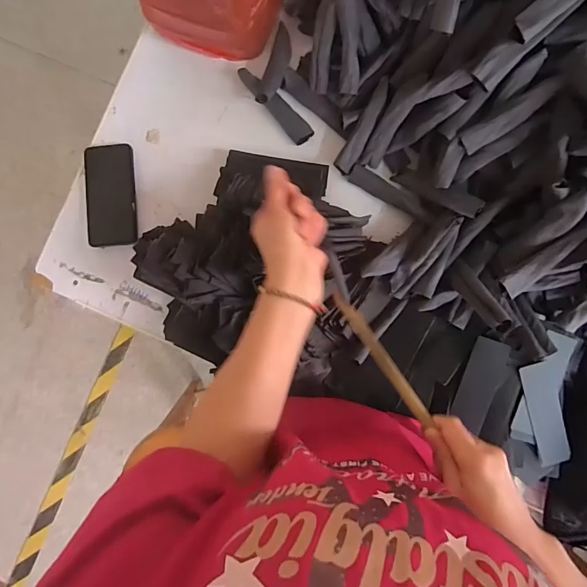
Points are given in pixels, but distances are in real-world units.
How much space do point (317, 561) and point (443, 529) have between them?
0.098 m

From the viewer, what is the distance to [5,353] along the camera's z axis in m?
1.541

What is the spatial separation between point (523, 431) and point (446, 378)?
13.3 centimetres

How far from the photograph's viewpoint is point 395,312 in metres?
0.625

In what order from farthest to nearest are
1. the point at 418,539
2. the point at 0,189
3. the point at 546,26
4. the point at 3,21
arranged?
1. the point at 3,21
2. the point at 0,189
3. the point at 546,26
4. the point at 418,539

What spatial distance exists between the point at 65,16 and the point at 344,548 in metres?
2.091

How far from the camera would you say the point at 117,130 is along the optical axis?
0.677 metres

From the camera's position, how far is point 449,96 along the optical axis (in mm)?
539

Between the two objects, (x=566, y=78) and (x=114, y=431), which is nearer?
(x=566, y=78)

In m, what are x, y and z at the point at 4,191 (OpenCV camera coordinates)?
(-1.006, -0.358, 1.441)

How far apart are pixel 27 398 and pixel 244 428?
150.3 cm

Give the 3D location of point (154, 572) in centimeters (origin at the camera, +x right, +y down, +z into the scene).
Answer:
(-8.1, 16.2, 25.2)

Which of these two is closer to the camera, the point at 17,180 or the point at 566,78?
the point at 566,78

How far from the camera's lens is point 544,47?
0.466 meters

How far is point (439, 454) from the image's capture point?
0.409 meters

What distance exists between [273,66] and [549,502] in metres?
0.803

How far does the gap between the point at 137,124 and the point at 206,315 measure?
0.345 metres

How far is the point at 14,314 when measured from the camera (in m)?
1.549

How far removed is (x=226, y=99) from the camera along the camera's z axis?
2.215ft

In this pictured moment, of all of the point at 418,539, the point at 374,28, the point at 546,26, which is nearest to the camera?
the point at 418,539

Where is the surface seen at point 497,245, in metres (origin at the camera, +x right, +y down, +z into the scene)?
(0.298, -0.072, 0.591)

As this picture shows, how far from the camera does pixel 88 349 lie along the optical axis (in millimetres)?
1498
